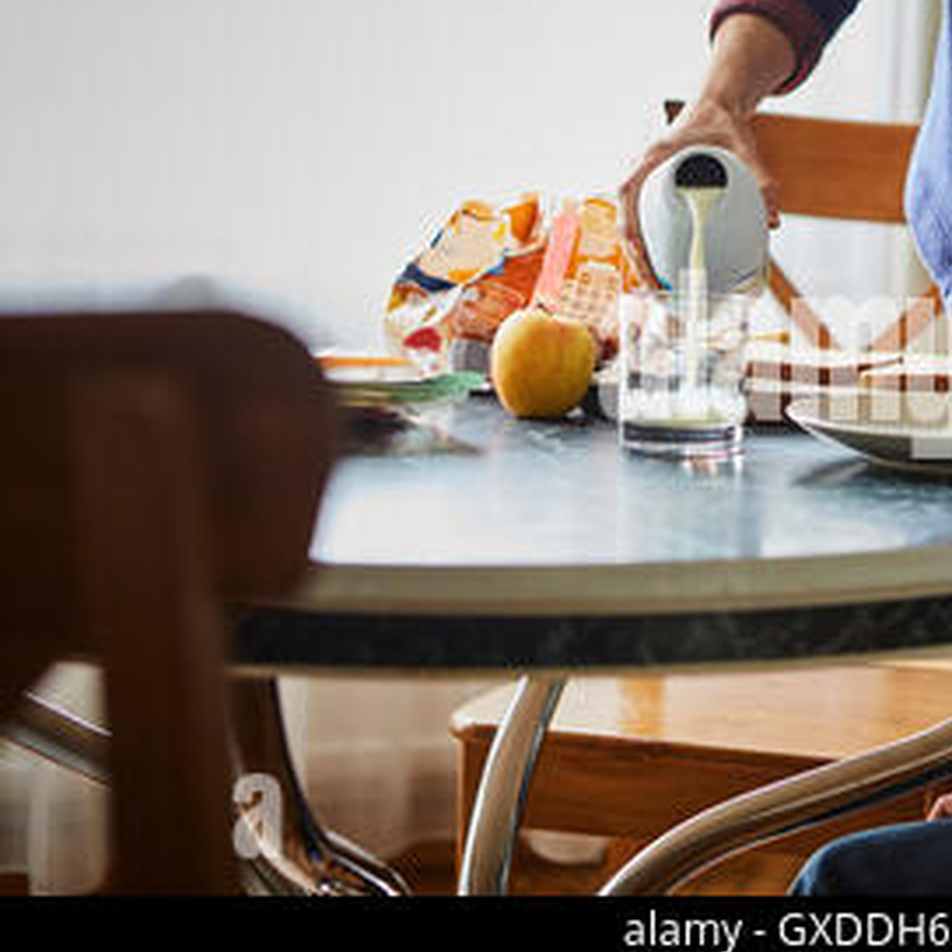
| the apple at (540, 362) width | 7 centimeters |
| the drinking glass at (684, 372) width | 8 centimeters |
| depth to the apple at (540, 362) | 176 centimeters |
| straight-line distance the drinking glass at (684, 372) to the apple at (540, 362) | 16 centimeters |
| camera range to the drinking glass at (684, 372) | 165 centimeters |
